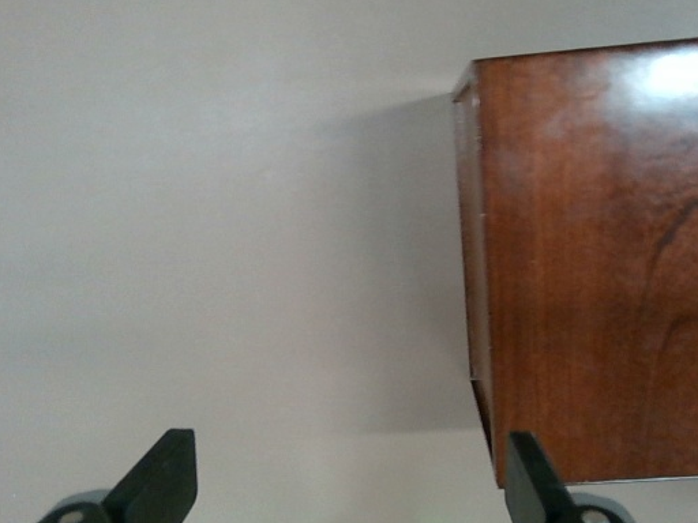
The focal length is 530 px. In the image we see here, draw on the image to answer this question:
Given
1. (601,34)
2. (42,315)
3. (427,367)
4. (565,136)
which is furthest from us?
(42,315)

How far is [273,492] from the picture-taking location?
2.284ft

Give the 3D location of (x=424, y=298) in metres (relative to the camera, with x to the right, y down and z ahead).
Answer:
(0.090, 0.044, 0.620)

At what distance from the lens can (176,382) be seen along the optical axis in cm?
68.0

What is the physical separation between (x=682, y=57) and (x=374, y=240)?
1.157ft

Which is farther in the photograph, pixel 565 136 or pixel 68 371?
pixel 68 371

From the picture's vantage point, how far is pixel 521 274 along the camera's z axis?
0.394m

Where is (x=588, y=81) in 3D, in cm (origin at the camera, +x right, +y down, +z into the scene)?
(16.9, -12.8, 36.1)

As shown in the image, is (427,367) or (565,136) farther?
(427,367)

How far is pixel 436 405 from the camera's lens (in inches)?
25.41

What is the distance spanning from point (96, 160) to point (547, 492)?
64.3 centimetres

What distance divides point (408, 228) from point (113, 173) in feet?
1.150

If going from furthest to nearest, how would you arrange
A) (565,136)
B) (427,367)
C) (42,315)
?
(42,315) > (427,367) > (565,136)

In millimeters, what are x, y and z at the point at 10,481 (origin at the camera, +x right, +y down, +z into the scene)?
(-454, 296, 736)

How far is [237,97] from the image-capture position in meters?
0.600

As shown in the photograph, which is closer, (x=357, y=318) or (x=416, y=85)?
(x=416, y=85)

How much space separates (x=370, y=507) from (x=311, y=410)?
0.154m

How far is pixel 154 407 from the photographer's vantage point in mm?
691

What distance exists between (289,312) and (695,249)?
1.412ft

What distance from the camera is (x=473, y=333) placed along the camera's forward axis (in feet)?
1.811

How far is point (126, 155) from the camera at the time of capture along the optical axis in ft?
2.062

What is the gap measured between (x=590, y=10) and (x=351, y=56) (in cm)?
25.9

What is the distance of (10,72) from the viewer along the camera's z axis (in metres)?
0.624
